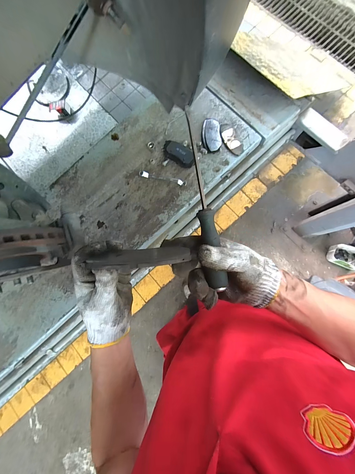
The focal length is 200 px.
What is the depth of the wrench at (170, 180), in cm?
78.8
